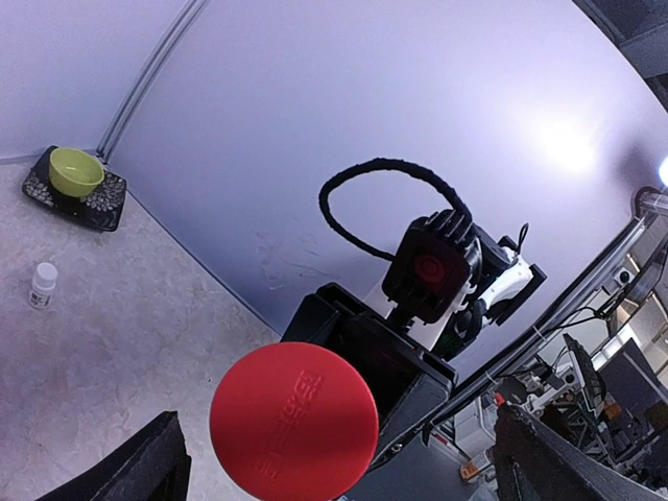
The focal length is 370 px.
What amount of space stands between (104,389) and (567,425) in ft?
14.308

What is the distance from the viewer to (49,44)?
0.418 meters

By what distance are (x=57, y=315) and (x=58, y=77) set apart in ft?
1.453

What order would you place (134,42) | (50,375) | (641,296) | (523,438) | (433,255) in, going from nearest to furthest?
(523,438), (433,255), (50,375), (641,296), (134,42)

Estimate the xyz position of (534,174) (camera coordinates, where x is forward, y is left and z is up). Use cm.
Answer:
(63.6, -38.8, 14.8)

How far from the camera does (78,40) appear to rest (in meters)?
0.470

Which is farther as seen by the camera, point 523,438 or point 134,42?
point 134,42

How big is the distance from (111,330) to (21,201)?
0.923 feet

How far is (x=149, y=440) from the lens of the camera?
2.95 inches

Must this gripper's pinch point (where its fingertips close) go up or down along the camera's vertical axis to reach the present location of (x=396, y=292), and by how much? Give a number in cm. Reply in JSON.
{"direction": "up", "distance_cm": 3.0}

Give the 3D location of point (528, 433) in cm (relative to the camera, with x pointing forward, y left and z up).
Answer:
(7.4, -4.7, -4.5)

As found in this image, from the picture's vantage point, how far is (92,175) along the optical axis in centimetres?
57.9

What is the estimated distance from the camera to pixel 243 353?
0.608 m

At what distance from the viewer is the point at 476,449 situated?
785 millimetres

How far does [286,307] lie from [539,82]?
704 mm

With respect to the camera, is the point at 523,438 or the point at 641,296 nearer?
the point at 523,438

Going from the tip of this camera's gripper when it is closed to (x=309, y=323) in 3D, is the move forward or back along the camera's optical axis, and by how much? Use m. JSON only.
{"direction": "forward", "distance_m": 0.095}

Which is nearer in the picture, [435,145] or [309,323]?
[309,323]

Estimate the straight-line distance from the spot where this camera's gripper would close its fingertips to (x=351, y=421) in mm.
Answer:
5

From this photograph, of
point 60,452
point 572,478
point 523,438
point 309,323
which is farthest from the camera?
point 60,452

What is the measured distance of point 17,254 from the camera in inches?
15.27

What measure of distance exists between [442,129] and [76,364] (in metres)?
0.697

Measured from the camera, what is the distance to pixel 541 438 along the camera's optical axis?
69 mm

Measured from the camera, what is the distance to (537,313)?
0.702 meters

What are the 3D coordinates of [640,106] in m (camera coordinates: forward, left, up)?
(0.547, -0.643, 0.304)

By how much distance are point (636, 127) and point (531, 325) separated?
489 millimetres

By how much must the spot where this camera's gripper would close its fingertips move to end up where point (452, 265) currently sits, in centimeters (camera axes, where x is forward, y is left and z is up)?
(6.1, -5.0, 4.4)
